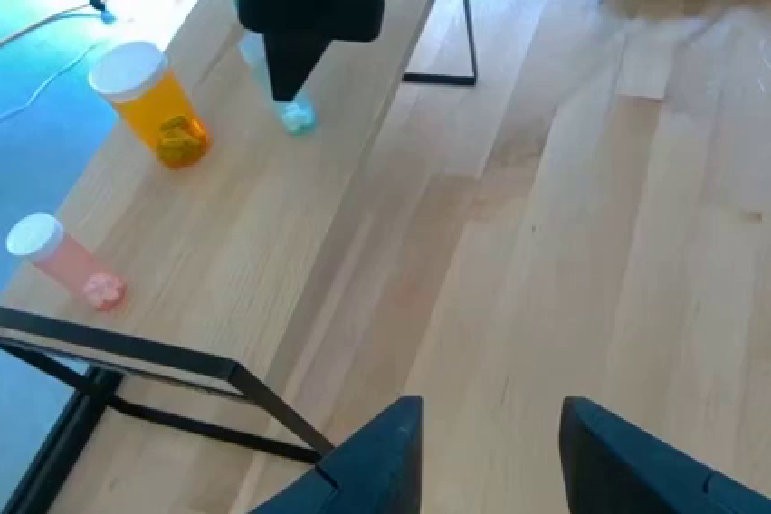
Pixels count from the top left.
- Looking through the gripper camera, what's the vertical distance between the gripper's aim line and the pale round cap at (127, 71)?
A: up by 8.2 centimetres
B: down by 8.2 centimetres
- A
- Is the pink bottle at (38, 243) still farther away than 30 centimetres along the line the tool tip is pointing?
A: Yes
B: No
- B
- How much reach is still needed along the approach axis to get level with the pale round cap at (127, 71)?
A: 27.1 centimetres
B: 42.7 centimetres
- A
